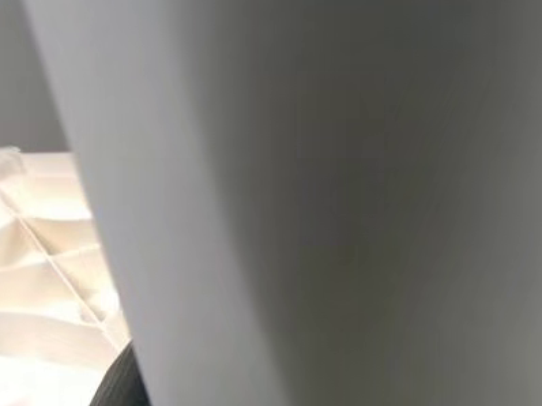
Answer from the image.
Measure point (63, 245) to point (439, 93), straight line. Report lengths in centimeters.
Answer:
around 38.6 cm
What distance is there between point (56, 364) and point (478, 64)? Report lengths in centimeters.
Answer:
around 28.6 cm
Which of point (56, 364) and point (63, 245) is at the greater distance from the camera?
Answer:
point (63, 245)
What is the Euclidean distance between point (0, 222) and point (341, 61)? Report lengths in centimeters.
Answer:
around 43.5 cm
